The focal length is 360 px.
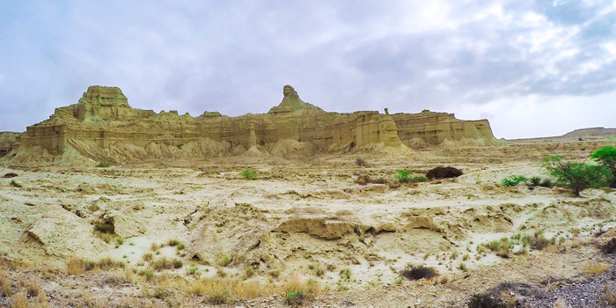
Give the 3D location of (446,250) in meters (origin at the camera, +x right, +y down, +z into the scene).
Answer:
(3.72, 2.59, 9.70)

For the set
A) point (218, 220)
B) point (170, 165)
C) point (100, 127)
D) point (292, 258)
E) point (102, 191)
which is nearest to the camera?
point (292, 258)

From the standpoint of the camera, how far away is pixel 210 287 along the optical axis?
699 cm

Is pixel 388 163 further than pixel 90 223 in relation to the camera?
Yes

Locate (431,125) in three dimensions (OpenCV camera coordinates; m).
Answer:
(18.85, -4.36, 55.06)

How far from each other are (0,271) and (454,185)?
17227 millimetres

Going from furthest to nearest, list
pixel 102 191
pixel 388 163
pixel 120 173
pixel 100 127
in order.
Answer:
1. pixel 100 127
2. pixel 388 163
3. pixel 120 173
4. pixel 102 191

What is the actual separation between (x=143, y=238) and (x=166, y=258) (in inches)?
69.8

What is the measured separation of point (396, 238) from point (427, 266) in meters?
1.61

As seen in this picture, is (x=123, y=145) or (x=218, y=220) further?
(x=123, y=145)

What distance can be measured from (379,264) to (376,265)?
0.11 metres

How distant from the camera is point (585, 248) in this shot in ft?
27.8

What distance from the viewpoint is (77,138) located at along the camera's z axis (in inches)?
1925

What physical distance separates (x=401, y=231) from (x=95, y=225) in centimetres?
872

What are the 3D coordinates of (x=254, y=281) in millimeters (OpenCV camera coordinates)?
(-1133, 2706, 7688)

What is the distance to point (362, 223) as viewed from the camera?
33.6 feet

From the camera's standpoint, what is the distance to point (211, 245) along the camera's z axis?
9.51 metres

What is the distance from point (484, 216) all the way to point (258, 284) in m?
8.12

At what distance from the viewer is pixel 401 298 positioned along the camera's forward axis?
6.65 m

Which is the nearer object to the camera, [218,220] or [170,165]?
[218,220]

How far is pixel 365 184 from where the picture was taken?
19.4 metres

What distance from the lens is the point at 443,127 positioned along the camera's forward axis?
177 ft

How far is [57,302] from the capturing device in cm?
584
